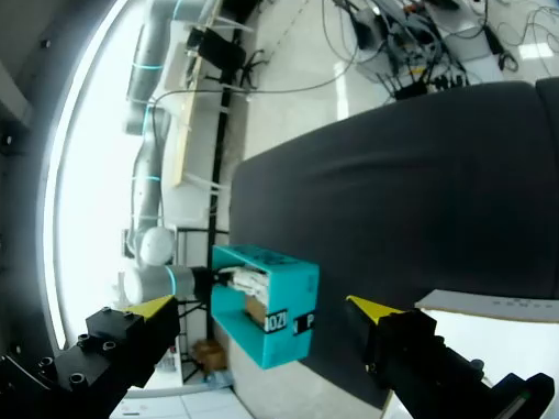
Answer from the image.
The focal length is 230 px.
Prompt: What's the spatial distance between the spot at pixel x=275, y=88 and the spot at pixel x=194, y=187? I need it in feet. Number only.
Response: 5.8

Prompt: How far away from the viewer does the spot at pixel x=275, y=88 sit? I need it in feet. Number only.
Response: 7.7

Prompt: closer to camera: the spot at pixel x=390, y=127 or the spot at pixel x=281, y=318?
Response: spot at pixel x=390, y=127

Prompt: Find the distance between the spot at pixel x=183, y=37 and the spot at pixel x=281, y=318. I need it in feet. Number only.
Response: 14.3

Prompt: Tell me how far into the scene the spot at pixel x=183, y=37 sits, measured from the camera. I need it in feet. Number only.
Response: 9.7

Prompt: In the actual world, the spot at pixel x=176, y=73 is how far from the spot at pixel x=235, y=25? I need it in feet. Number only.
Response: 4.3

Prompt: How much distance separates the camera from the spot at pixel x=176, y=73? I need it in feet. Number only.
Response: 9.6

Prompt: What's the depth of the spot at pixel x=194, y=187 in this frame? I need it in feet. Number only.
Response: 10.3

